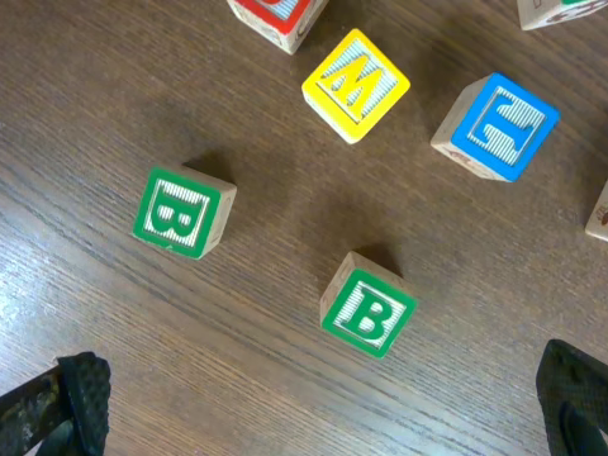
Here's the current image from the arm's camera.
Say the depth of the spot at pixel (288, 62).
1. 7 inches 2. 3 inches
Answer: 1. 7 inches
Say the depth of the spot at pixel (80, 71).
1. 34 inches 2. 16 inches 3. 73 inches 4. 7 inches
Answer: 4. 7 inches
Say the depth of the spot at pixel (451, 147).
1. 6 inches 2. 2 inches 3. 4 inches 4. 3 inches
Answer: 1. 6 inches
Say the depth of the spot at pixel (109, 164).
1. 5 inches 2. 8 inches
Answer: 2. 8 inches
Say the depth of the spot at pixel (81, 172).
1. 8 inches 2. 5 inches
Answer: 1. 8 inches
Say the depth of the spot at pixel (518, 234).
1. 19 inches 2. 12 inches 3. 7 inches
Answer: 3. 7 inches
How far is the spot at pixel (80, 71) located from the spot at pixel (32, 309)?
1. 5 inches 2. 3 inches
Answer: 1. 5 inches
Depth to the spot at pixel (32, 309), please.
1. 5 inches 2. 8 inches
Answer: 2. 8 inches
